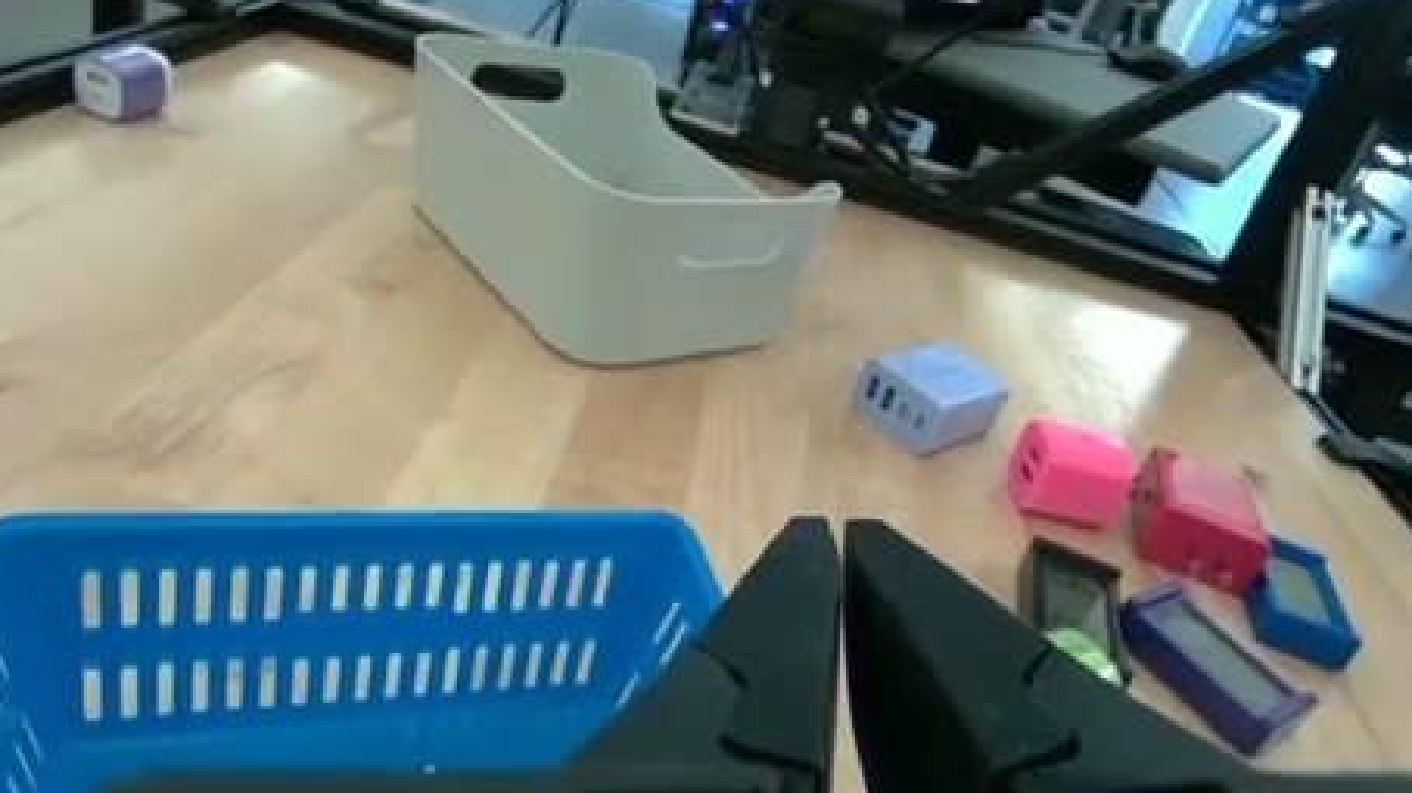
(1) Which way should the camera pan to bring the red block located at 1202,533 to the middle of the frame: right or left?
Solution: right
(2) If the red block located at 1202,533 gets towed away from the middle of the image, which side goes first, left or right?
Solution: right
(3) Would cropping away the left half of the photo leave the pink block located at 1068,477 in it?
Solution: yes
